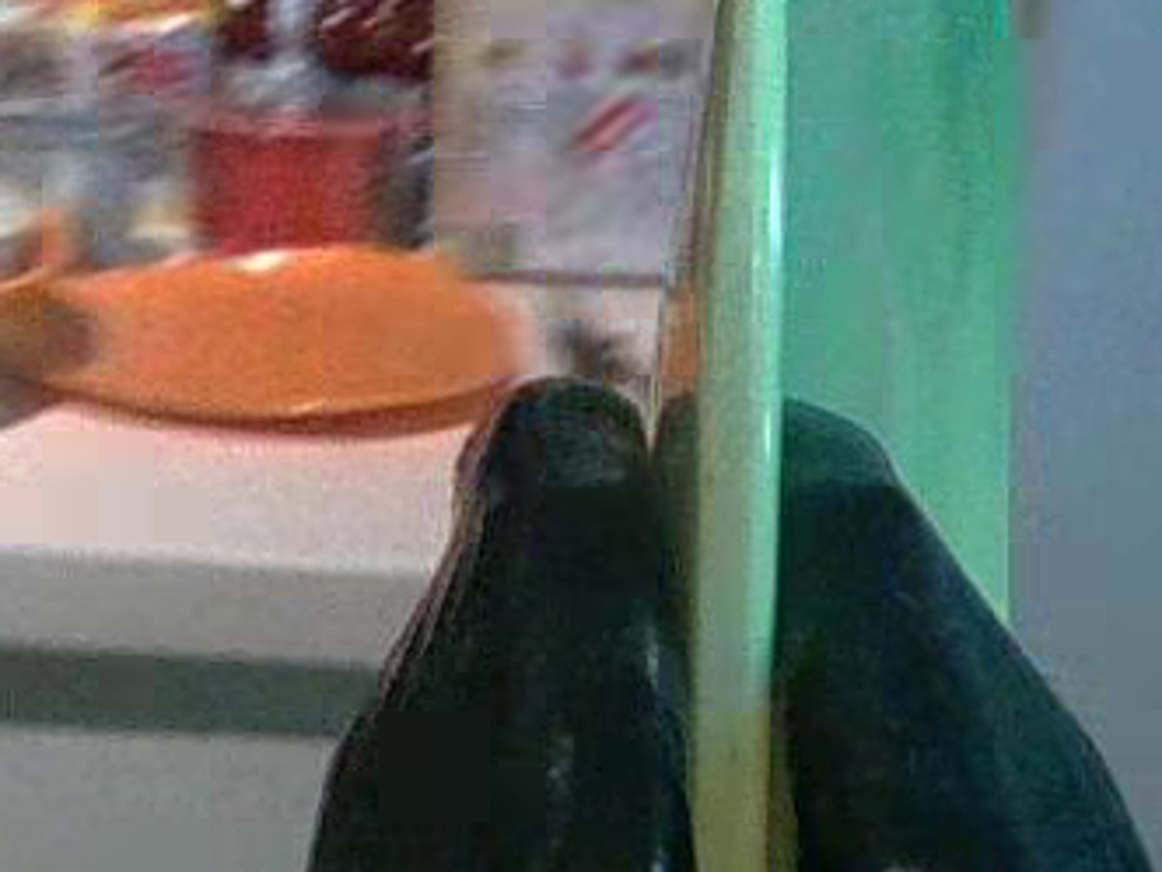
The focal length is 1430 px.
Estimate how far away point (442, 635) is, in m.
0.07
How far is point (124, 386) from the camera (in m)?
0.54
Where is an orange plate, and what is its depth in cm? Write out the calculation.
Pixel: (425, 351)
Edge pixels: (5, 355), (500, 322)
Size in pixels = √((500 - 5)² + (355 - 322)²) = 496 px
Physical size ≈ 21.2 cm
Distance = focal length × physical size / size in pixels = 1430 × 21.2 / 496 = 61.1 cm
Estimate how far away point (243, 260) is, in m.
0.72
